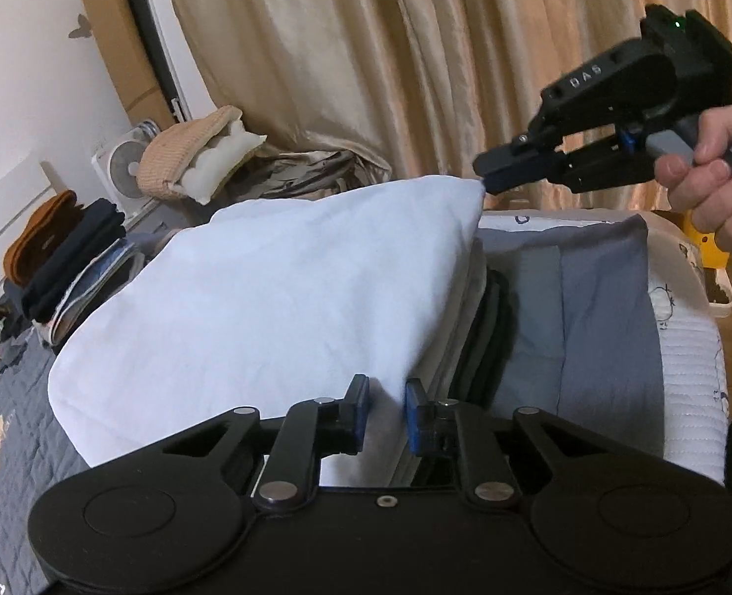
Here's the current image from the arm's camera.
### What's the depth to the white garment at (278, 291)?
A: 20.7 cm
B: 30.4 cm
A

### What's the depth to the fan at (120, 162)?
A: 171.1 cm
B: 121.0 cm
B

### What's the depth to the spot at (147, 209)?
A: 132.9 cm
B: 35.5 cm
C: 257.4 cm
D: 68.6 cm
A

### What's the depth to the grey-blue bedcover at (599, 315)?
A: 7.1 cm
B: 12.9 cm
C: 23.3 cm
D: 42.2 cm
C

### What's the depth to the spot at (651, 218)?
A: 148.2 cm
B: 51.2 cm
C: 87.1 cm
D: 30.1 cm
D

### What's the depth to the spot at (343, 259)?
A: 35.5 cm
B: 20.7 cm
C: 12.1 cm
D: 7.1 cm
B

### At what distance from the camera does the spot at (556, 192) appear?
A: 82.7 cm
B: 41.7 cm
A

